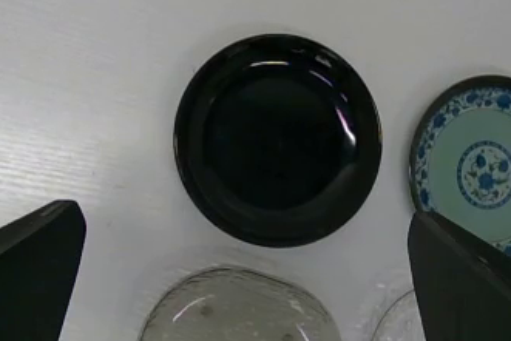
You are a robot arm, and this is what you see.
(1) Where the blue-green patterned plate located at (494, 156) is the reference, is the black plate located at (275, 122) right or left of it in the photo?
Solution: left
(2) With the gripper camera view in mind, would the black plate located at (275, 122) be wider than 100 millimeters?
Solution: yes
